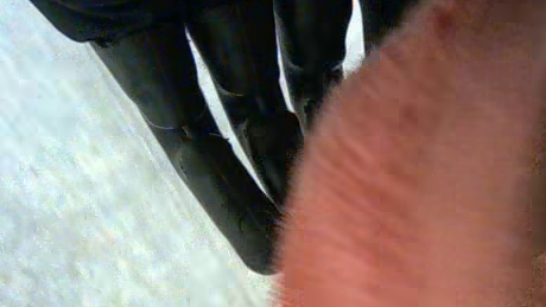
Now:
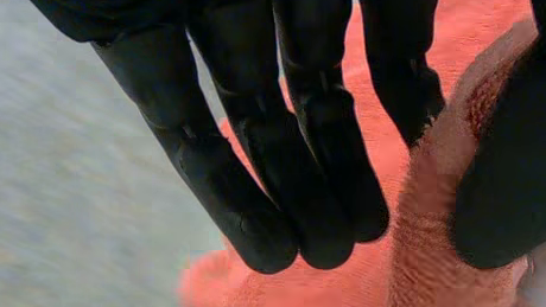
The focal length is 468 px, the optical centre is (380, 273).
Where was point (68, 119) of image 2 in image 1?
[96, 230]
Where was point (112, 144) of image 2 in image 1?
[122, 258]
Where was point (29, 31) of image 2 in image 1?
[98, 160]
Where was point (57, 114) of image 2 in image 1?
[89, 225]
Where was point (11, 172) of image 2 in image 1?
[27, 260]
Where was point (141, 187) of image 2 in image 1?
[130, 300]
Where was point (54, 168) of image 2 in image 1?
[64, 266]
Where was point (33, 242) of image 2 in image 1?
out of view
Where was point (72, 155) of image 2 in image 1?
[85, 260]
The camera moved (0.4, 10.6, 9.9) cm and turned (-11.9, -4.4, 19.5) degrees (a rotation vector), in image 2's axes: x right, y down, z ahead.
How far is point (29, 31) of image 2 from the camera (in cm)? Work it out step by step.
Match in image 1: (98, 160)
Lens distortion: small
With the camera's turn undone = (98, 160) rotated by (11.9, 4.4, -19.5) degrees = (94, 159)
Parallax in y = 159 - 31 = 128 px
Pixels from centre = 159 - 273 = -114 px
Depth = (focal length * move down - pixels from centre * move ahead) / parallax = (468 * 10.6 - (-114) * 9.9) / 128 = (4960.8 - (-1128.6)) / 128 = 6089.4 / 128 = 47.6 cm
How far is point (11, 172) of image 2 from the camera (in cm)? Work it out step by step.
Match in image 1: (27, 260)
Lens distortion: too large to triangulate
Depth by eye ~ 46.8 cm
